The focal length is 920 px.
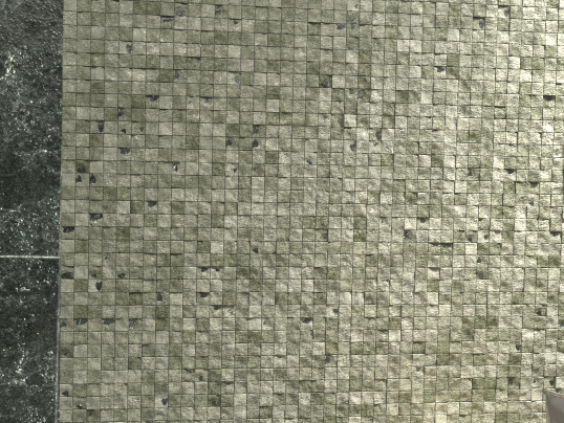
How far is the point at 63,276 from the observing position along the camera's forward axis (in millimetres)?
1469

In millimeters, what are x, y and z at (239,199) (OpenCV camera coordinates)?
(-65, -20, 1459)

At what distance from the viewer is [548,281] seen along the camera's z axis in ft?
4.89

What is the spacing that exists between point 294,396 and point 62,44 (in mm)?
657

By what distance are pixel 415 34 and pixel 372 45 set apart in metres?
0.07

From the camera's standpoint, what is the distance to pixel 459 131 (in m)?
1.46

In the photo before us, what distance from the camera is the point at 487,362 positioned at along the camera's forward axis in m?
1.50

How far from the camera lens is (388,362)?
1.50m

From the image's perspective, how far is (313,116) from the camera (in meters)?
1.45

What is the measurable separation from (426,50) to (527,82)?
0.58 ft

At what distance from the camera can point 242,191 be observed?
4.78ft

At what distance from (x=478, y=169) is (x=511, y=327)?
27cm

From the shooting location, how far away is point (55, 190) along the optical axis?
57.2 inches

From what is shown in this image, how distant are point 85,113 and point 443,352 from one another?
68 cm

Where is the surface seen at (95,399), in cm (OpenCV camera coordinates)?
(-28, 29, 149)

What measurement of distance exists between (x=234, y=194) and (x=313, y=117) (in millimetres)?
173

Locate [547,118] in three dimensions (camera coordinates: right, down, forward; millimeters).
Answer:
(435, -151, 1458)

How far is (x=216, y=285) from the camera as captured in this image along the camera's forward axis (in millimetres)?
1474
